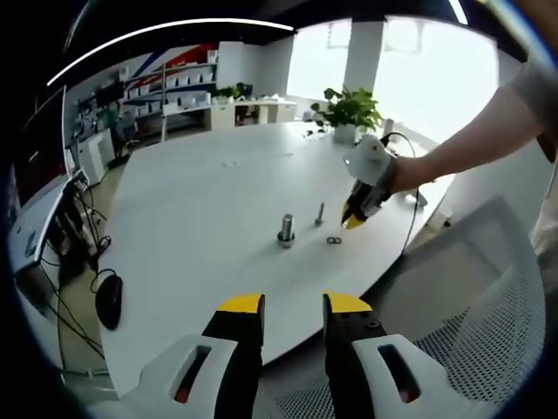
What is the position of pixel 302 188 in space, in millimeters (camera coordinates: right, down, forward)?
(36, -71, 545)

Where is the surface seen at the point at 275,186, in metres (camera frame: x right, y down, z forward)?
(-0.044, -0.079, 0.545)

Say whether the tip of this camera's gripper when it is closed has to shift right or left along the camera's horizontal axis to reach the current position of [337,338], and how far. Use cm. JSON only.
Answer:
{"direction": "right", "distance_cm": 2.2}

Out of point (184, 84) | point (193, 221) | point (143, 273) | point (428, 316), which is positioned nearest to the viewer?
point (428, 316)

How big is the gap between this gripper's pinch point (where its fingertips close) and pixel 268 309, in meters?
0.170

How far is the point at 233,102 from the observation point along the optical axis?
2.776 metres

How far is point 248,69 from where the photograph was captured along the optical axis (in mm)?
4089

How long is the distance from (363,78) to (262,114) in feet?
6.903

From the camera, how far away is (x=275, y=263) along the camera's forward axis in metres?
0.331

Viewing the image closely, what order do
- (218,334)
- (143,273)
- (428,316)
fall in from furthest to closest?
(143,273)
(428,316)
(218,334)

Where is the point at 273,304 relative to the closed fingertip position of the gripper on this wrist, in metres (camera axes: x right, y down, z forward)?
(-0.025, 0.094, 0.143)

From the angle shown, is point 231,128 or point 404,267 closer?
point 404,267

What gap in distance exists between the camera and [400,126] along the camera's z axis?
214.5cm

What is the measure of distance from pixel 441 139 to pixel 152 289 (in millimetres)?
2995

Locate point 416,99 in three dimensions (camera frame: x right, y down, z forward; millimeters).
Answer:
(1764, -1588, 1783)

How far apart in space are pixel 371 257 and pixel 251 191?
35.5 cm

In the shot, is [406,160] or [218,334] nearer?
[218,334]

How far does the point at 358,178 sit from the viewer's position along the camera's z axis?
289 mm

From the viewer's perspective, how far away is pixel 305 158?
0.746 metres

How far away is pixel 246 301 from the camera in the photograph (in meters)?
0.093

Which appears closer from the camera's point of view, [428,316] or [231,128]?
[428,316]

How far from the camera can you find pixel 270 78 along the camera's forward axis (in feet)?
13.327

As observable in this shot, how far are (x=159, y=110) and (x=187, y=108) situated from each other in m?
2.593

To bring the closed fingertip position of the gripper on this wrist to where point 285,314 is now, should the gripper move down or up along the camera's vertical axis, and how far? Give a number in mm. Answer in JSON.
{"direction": "down", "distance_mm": 106}

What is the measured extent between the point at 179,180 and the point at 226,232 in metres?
0.322

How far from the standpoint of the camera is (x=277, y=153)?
764 mm

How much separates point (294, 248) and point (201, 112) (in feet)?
16.361
